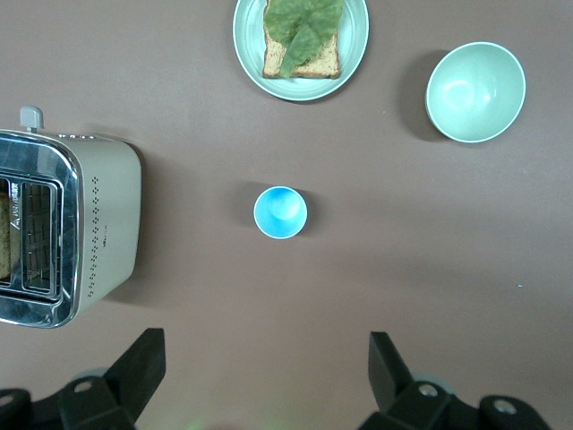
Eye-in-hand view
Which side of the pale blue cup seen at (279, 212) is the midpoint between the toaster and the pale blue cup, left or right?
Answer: Left.
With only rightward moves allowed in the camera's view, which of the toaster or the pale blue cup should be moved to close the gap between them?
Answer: The toaster.
